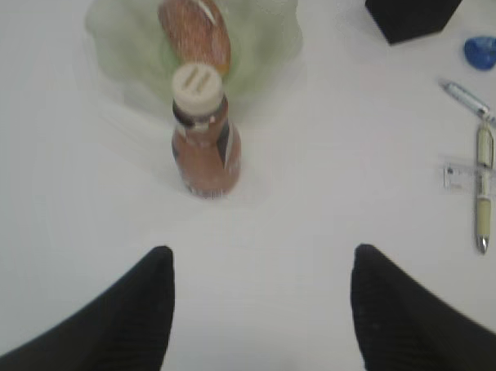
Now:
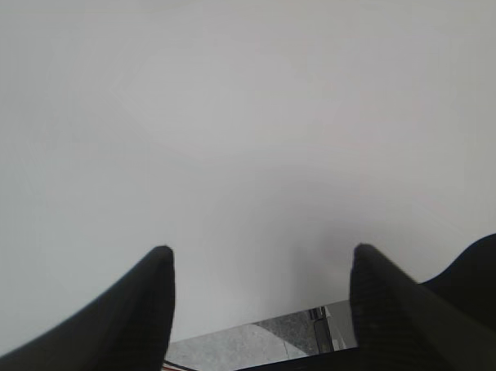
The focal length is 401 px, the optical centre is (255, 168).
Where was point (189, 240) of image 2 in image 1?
out of view
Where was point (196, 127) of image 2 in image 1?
hidden
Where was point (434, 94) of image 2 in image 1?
hidden
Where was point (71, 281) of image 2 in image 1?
out of view
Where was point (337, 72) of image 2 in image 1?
[271, 279]
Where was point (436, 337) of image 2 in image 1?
on the gripper
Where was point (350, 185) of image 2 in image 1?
out of view
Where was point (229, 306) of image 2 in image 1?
out of view
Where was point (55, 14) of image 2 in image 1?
[14, 233]
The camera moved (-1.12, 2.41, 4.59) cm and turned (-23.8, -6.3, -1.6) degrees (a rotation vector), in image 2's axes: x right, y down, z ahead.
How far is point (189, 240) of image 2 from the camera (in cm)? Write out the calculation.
Same point in image 1: out of view, so can't triangulate
Depth: about 34.1 cm
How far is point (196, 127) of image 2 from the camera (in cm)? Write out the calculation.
Same point in image 1: hidden, so can't triangulate
Depth: about 34.0 cm
